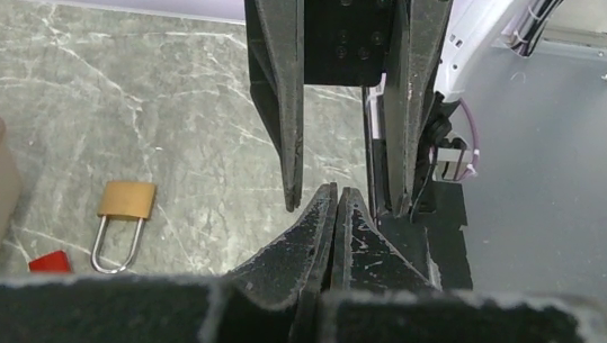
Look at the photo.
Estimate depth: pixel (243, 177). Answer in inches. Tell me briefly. The depth of pixel (243, 177) is 25.8 inches.
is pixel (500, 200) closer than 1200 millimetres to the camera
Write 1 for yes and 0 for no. 1
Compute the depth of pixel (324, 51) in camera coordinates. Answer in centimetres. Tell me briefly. The z-distance from the camera to pixel (324, 51) is 21.0 centimetres.
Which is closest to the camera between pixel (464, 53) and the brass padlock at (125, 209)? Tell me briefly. Checking pixel (464, 53) against the brass padlock at (125, 209), the one with less depth is pixel (464, 53).
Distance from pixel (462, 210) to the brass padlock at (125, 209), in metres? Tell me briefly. The real-world distance between the brass padlock at (125, 209) and pixel (462, 210) is approximately 0.427 metres.
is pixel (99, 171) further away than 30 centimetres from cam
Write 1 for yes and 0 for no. 1
